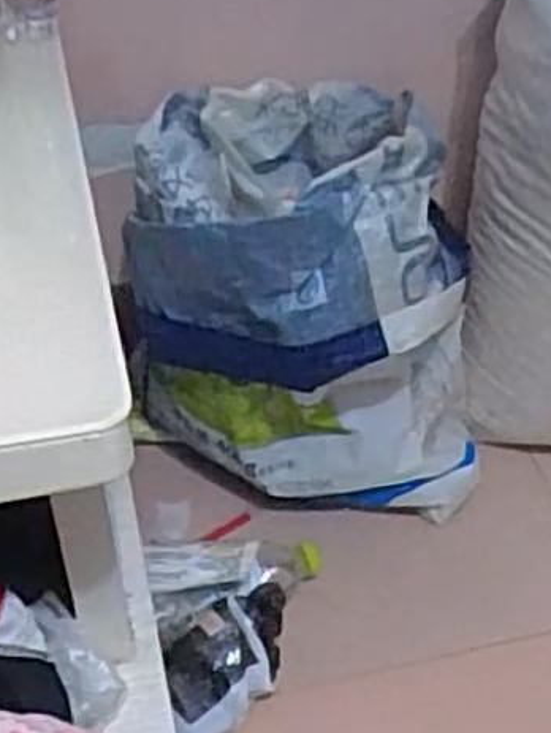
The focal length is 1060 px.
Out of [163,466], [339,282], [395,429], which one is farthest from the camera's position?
[163,466]

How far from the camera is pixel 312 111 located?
1108mm

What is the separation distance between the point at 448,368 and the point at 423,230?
0.244 metres

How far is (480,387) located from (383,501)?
0.163 meters

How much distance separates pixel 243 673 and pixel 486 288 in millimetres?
469

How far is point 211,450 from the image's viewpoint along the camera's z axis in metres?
1.117

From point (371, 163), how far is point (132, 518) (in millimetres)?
356

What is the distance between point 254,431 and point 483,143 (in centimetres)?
39.8

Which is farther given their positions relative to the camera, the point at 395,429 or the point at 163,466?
the point at 163,466

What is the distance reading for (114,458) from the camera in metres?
0.570

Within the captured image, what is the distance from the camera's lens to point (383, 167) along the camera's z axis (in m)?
0.897

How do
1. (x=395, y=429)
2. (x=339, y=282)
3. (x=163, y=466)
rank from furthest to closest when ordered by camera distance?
(x=163, y=466), (x=395, y=429), (x=339, y=282)

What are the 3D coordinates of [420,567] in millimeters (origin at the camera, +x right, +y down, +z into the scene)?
(149, 207, 1076)

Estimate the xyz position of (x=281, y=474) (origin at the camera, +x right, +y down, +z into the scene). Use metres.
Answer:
(0.006, 0.111, 1.094)

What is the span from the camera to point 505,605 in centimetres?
102.7

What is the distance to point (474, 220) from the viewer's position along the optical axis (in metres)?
1.141

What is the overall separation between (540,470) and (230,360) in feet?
1.309

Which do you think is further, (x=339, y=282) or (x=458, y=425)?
(x=458, y=425)

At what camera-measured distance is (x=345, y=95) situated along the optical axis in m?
1.086

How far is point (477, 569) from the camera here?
1.068m

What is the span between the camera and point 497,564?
42.25 inches

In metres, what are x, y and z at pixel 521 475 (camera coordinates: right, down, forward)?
(0.277, 0.122, 1.173)
